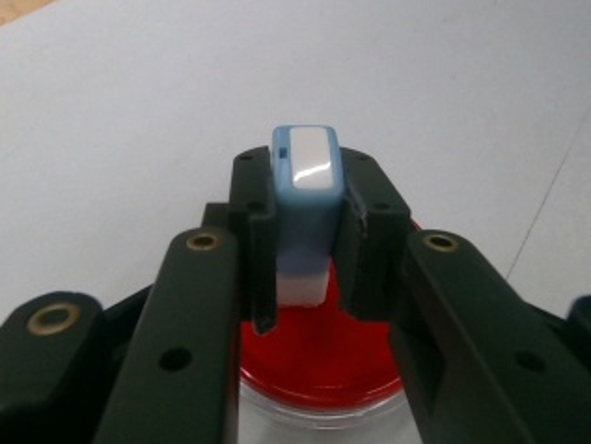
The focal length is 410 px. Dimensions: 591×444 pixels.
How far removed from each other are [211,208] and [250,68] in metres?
0.137

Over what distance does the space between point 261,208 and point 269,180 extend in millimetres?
12

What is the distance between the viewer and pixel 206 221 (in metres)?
0.089

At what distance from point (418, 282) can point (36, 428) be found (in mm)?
60

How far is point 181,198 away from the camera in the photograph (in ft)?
0.513

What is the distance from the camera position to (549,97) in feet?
0.649

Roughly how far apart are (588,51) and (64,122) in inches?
10.53

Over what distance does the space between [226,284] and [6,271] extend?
115 millimetres

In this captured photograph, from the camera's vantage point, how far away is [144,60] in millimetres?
209

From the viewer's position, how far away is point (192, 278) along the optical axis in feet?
0.217

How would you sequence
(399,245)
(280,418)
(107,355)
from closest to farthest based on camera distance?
(107,355) < (399,245) < (280,418)

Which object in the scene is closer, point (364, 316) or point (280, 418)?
point (364, 316)

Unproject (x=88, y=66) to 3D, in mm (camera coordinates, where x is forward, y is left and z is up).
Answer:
(205, 109, 82)

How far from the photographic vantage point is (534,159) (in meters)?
0.174

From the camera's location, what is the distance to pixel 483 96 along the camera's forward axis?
0.197m

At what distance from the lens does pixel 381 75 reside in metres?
0.205

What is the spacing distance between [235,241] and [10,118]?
168 mm

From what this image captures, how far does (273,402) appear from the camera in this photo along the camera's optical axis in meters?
0.102

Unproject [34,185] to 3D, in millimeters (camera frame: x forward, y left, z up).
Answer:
(158, 107, 15)

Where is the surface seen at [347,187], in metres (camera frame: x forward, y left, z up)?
(0.094, -0.012, 0.008)

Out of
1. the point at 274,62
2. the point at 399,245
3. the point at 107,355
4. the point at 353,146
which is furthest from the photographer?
the point at 274,62

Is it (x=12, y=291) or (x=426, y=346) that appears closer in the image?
(x=426, y=346)
